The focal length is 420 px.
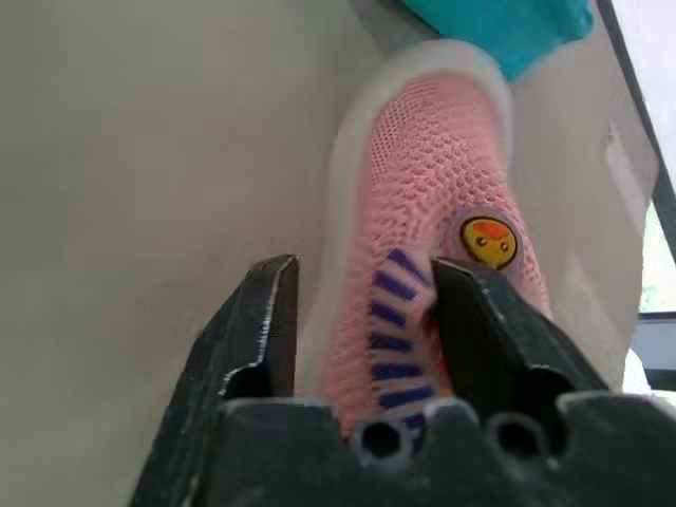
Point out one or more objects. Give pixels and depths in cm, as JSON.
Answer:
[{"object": "pink shoe", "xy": [432, 201], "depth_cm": 11.6}]

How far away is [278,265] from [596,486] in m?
0.069

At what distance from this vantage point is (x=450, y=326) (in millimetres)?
89

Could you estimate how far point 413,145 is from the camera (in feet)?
0.408

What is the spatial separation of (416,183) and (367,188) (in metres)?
0.014

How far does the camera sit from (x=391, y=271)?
0.098m

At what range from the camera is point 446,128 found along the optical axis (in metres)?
0.129

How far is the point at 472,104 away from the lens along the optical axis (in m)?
0.137

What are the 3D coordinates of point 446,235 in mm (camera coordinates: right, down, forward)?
(32, -5, 116)

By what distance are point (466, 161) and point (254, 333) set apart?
0.088m

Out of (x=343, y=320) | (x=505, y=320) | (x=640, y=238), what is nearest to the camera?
(x=505, y=320)

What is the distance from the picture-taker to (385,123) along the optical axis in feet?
0.431

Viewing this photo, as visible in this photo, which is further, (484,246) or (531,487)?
(484,246)

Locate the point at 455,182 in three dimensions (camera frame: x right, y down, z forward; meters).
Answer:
(0.036, -0.021, 0.121)

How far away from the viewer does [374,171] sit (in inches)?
4.80

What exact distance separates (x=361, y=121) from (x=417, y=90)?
0.022 m

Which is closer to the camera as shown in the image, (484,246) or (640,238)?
(484,246)

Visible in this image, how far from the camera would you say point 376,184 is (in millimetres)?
119
